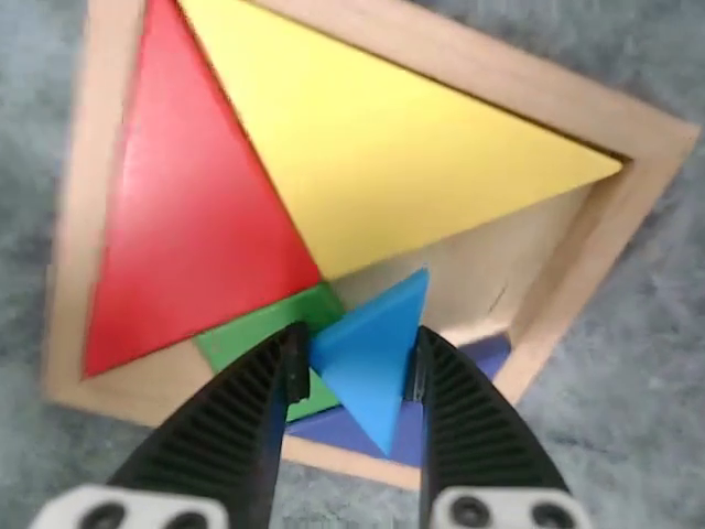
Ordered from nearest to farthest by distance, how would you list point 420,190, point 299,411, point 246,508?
point 246,508 < point 420,190 < point 299,411

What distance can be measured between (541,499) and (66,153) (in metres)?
0.12

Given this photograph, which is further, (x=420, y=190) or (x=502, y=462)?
(x=420, y=190)

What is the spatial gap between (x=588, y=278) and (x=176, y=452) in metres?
0.10

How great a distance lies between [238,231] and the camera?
11.6 centimetres

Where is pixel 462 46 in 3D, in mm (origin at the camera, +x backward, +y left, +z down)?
(-95, -19, -42)

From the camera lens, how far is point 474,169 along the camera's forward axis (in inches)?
4.18

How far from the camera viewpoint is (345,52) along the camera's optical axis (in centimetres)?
9.5

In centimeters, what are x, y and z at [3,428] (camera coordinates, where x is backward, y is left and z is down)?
(-15.5, 11.2, 5.1)

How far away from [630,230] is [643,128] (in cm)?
2.4

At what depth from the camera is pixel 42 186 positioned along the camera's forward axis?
0.12 meters

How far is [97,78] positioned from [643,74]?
4.55 inches

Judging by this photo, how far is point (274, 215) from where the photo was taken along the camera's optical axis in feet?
0.37

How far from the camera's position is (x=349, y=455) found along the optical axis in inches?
5.78

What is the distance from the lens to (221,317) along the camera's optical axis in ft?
0.41

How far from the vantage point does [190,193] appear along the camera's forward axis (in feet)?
0.37

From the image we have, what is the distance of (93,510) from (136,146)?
72mm

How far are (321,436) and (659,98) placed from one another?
0.395 feet

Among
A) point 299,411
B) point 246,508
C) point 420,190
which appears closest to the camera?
point 246,508

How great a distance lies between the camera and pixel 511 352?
0.426ft

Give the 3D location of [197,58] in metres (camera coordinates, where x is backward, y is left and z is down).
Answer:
(-0.100, 0.033, -0.041)

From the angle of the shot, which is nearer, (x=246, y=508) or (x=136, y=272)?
(x=246, y=508)
